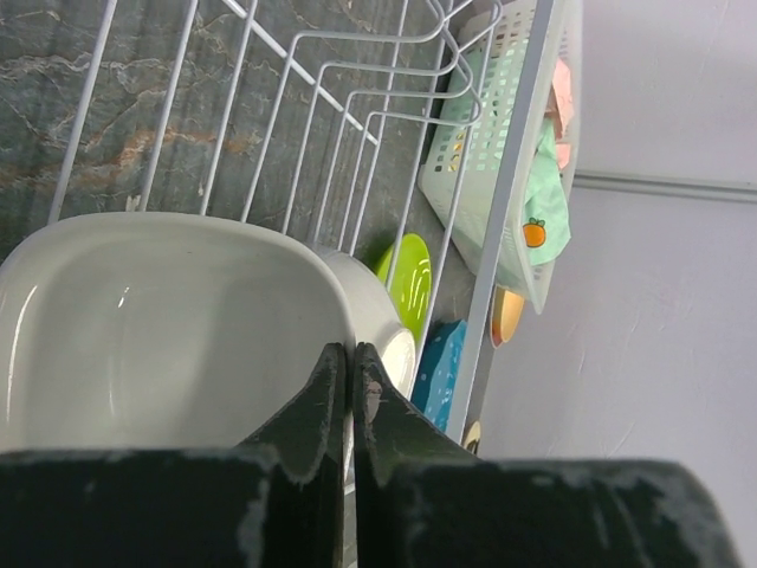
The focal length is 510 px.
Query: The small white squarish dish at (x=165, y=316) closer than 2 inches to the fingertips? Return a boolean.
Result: false
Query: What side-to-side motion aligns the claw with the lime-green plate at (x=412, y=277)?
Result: 2.2 inches right
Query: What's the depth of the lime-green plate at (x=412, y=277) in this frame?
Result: 19.0 inches
